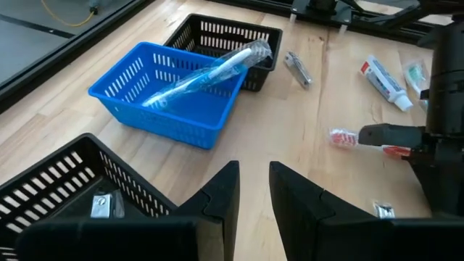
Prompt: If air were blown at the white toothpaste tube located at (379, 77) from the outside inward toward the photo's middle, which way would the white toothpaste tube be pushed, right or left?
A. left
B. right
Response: A

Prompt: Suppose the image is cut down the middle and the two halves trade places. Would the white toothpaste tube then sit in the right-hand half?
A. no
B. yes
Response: A

